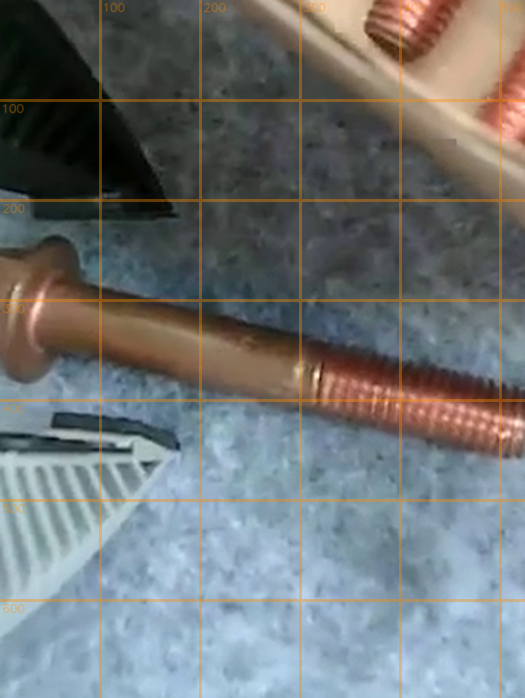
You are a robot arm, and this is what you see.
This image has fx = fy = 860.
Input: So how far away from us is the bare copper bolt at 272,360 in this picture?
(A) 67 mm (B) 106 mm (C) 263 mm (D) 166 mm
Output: B
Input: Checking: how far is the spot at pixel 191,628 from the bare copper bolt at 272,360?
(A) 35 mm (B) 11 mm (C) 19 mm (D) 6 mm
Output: A
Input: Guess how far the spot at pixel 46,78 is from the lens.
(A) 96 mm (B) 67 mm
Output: A
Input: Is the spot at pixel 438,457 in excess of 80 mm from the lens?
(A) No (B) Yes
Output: B
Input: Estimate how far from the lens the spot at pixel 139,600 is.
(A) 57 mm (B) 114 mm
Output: B
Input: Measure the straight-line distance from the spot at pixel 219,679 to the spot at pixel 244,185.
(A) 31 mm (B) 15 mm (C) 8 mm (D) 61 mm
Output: D
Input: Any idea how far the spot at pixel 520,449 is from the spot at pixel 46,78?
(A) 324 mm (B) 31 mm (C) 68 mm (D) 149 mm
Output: C
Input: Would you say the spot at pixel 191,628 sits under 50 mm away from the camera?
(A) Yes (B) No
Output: B
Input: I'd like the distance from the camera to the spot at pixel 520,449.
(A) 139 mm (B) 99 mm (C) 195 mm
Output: B
